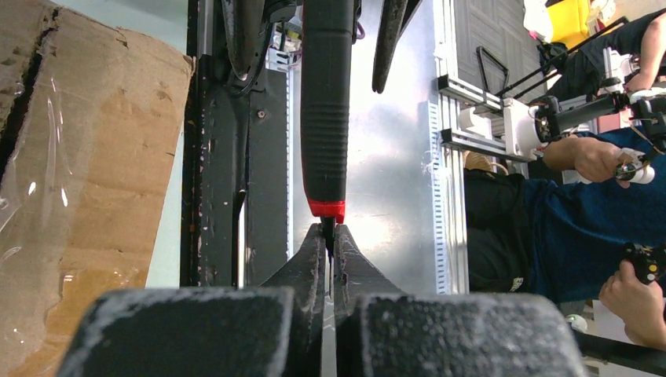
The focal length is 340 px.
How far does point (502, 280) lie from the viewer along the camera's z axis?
0.921 meters

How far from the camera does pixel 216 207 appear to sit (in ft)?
1.346

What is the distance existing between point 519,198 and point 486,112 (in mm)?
296

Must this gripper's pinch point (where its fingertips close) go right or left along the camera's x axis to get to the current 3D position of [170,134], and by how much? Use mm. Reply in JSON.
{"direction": "left", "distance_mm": 93}

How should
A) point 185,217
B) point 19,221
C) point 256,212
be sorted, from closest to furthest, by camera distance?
point 19,221
point 185,217
point 256,212

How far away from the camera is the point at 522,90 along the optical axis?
2725mm

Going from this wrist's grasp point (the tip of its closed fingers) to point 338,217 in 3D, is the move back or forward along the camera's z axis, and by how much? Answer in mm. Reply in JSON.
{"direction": "back", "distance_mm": 25}

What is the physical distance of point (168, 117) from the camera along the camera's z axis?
7.61 inches

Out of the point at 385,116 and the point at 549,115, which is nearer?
the point at 385,116

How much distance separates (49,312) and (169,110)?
115 mm

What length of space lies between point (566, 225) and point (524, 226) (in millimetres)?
102

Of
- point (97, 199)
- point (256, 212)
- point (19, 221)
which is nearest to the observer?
point (19, 221)

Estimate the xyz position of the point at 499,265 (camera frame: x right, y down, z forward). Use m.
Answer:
(0.449, 0.207, 0.917)

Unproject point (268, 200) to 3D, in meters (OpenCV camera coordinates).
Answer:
(-0.089, 0.015, 0.454)

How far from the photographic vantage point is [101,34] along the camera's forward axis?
0.552ft

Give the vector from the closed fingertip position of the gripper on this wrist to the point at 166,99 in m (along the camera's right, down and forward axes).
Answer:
(-0.095, -0.069, 0.044)

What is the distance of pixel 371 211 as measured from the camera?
58.4cm

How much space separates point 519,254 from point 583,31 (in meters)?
3.361

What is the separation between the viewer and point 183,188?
15.46 inches

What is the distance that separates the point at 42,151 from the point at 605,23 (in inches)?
177.24

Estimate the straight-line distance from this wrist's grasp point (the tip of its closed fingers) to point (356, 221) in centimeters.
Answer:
41.2

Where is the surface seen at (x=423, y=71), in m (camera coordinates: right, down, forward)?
(0.189, -0.253, 0.721)

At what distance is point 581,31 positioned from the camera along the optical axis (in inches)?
125.92

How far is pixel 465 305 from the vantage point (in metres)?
0.034

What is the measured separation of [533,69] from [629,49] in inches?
60.43

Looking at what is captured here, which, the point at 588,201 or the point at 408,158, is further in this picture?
the point at 588,201

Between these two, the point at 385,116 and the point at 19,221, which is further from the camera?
the point at 385,116
